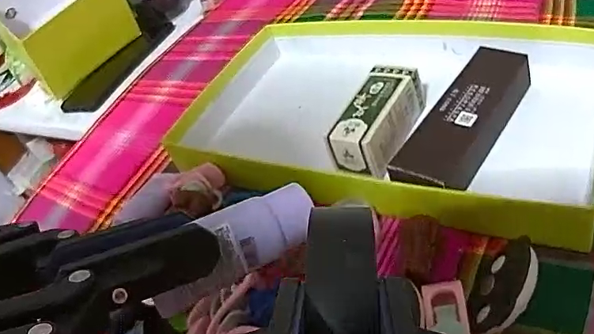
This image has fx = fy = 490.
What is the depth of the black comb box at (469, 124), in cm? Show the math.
Real size ≈ 4.0 cm
Endpoints: (436, 103), (495, 141)
Apparent size = sqrt((495 - 436)^2 + (141 - 103)^2) = 70 px
Depth = focal length * real size / apparent size = 490 * 4.0 / 70 = 28.0 cm
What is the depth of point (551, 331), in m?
0.195
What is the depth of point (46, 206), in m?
0.382
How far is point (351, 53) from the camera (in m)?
0.387
